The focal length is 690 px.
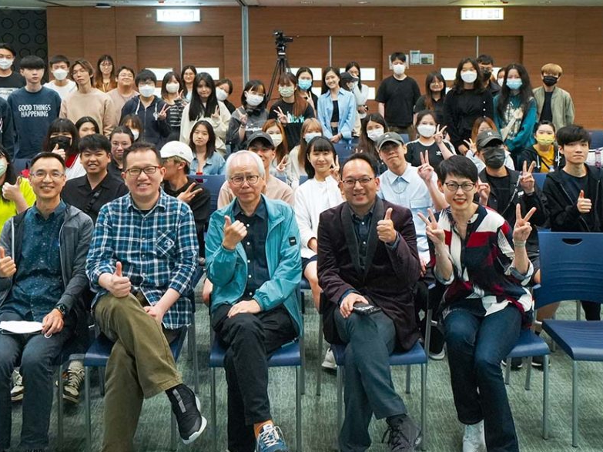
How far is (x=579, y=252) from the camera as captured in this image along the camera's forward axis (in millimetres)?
3760

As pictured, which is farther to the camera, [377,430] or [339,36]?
[339,36]

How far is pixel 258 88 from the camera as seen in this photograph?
259 inches

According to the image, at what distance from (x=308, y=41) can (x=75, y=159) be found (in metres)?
8.22

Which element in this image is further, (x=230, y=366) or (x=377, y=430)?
(x=377, y=430)

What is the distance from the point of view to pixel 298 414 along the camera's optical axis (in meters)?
3.16

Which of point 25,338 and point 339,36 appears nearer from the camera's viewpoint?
point 25,338

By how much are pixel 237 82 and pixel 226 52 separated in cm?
56

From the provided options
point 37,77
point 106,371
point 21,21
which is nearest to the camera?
point 106,371

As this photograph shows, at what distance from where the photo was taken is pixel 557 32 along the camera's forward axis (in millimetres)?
12583

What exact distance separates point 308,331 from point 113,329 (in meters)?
1.97

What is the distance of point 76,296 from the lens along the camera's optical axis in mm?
3162

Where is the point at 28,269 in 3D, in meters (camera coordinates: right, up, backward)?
(-1.32, -0.21, -3.26)

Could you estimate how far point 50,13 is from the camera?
11444mm

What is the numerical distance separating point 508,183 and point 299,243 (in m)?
1.72

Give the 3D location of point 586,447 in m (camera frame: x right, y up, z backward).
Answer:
(1.31, -1.03, -3.32)

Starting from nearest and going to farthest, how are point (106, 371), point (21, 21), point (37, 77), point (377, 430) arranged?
point (106, 371) < point (377, 430) < point (37, 77) < point (21, 21)

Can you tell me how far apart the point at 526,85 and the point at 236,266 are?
4.50 metres

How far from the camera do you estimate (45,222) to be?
10.8 feet

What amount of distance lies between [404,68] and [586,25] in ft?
18.1

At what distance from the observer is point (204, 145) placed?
5525 mm

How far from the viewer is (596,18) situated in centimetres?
1258

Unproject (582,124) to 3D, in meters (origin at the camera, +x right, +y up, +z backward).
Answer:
(5.07, 1.85, -12.91)
